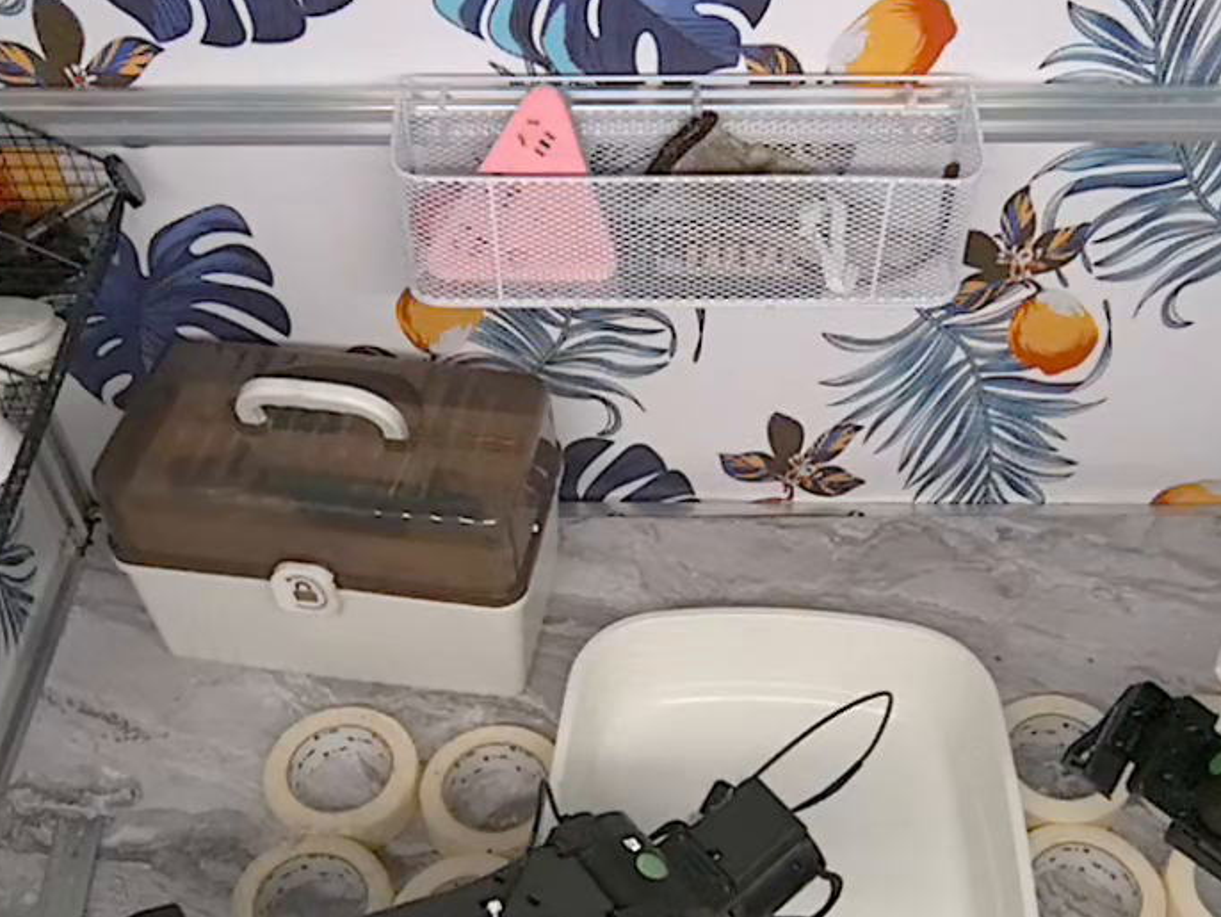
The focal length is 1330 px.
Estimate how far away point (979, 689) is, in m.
1.000
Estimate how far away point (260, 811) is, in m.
1.019
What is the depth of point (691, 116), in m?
0.925
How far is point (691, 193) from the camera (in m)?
0.952
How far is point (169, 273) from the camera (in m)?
1.076
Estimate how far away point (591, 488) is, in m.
1.251
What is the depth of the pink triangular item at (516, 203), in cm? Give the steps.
True size ≈ 11.7 cm
Endpoints: (516, 114), (516, 292)
Size in pixels = 292 - 114 = 178 px
Depth = focal length · true size / size in pixels = 1330 · 11.7 / 178 = 87.4 cm
